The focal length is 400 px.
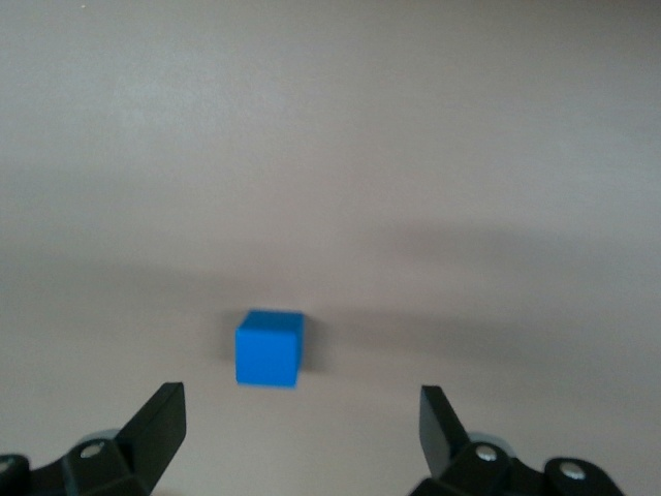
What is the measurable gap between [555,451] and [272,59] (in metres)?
0.445

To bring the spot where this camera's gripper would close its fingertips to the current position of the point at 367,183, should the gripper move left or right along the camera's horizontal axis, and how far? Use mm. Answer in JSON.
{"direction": "right", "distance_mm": 40}

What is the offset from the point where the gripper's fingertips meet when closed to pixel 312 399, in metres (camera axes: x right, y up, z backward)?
(-0.009, -0.085, -0.223)

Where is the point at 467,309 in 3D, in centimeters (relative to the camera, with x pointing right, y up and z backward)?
(12.1, -5.4, -36.1)

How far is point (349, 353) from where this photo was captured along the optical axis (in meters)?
0.375

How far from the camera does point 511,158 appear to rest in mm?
332

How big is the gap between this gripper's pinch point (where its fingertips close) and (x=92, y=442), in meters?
0.078

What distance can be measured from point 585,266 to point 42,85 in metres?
0.493

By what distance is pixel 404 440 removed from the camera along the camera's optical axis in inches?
15.39

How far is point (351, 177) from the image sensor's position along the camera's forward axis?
341 mm

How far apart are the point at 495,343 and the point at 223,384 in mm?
260

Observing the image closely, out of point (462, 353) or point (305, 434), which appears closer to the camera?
point (462, 353)

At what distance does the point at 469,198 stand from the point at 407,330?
0.130 meters

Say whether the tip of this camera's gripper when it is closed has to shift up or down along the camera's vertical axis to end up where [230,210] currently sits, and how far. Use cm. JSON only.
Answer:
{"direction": "up", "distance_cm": 9.4}

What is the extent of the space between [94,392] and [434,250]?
35.9 cm

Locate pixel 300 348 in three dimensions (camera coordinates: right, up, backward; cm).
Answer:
(-2.9, -8.8, -35.4)

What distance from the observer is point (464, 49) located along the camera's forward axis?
31.7 centimetres

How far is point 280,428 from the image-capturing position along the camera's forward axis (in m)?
0.394

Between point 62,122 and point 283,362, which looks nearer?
point 283,362

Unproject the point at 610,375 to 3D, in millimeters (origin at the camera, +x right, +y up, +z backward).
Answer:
(258, -117, -368)

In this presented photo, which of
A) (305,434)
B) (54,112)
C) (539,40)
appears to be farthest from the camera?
(305,434)

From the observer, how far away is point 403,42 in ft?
1.043

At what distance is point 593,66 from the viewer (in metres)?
0.315

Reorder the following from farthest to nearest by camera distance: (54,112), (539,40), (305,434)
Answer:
(305,434), (54,112), (539,40)

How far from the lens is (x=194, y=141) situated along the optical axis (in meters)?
0.341

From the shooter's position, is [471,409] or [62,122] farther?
[471,409]

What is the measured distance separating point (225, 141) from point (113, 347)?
0.228 meters
